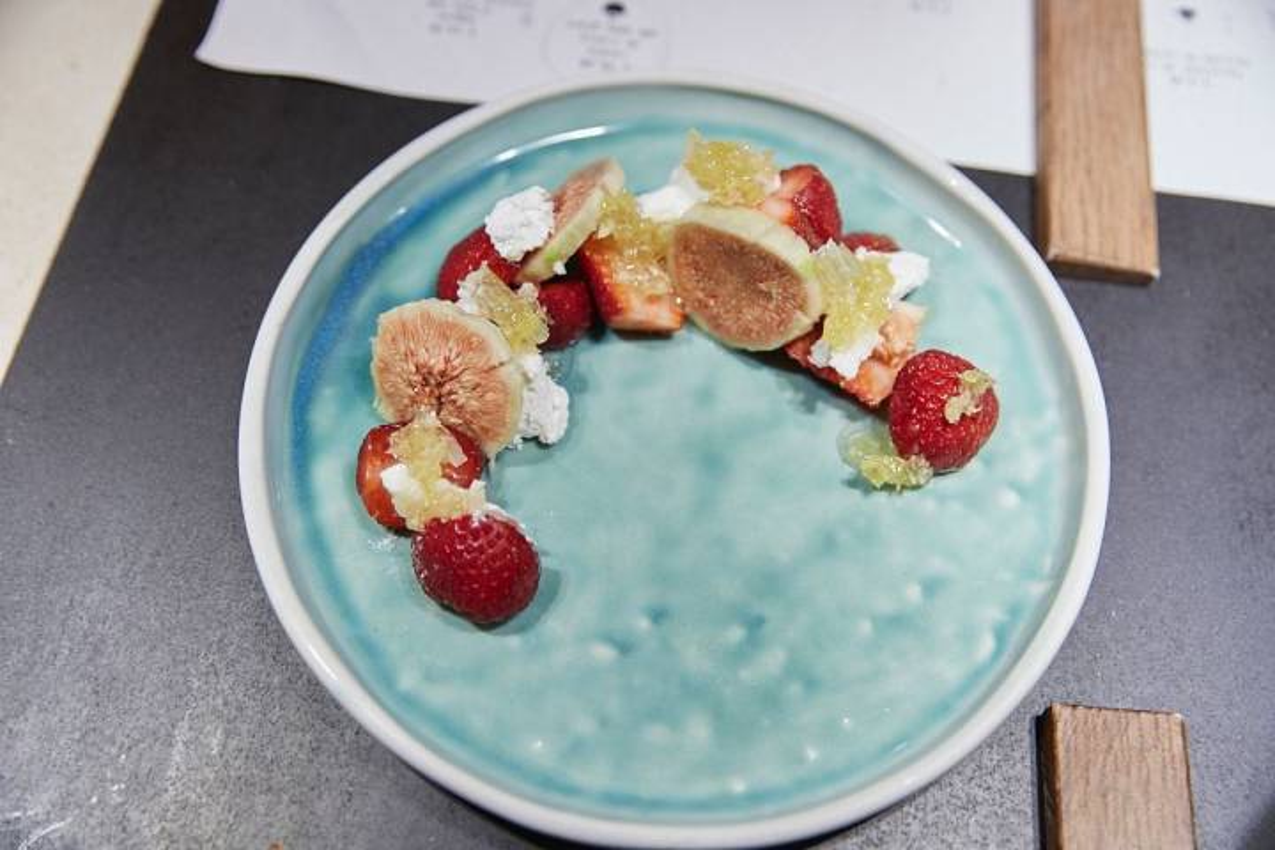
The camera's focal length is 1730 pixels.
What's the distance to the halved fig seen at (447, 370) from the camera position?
41.3 cm.
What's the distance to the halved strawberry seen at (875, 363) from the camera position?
43.0 cm.
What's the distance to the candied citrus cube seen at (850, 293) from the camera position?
42.3 cm.
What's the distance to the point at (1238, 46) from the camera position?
53.7 cm.
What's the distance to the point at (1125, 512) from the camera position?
45.2 cm.
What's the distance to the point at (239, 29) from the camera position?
52.3 cm.
